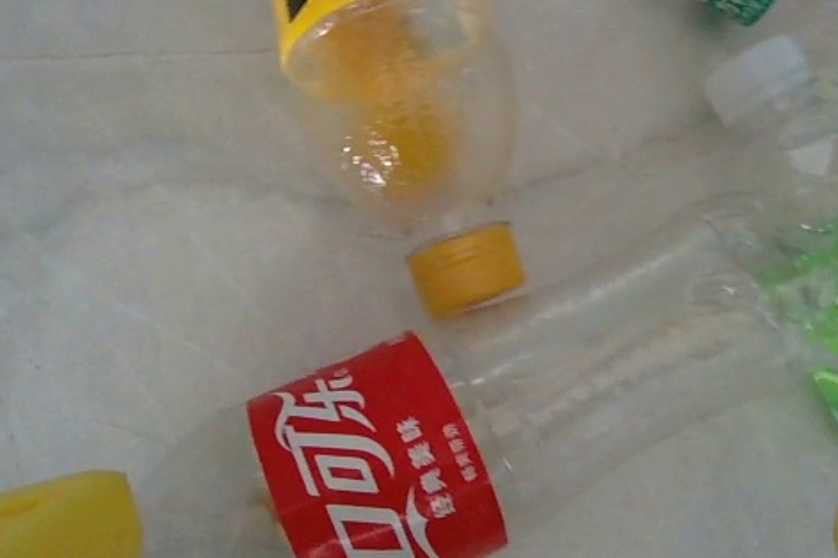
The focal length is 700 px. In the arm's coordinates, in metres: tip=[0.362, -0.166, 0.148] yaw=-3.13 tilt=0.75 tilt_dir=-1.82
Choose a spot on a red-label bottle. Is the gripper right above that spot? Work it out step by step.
Red-label bottle: pixel (376, 482)
Where the gripper would land: (415, 479)
Offset right in the image ≈ -0.008 m
Offset up in the image ≈ -0.001 m
Image right, in the arm's axes = (cos(yaw), sin(yaw)) = (cos(-3.13), sin(-3.13)) = (-1.000, -0.012)
Image up, in the arm's axes = (-sin(yaw), cos(yaw)) = (0.012, -1.000)
Move = offset right × image right + offset up × image up = -0.008 × (-1.000, -0.012) + (-0.001) × (0.012, -1.000) = (0.008, 0.001) m
New position = tip + move = (0.362, -0.166) + (0.008, 0.001) = (0.370, -0.165) m
Length of the move = √(0.008² + 0.001²) = 0.008 m
Lined up (within 0.02 m)? 0.008 < 0.02, so yes
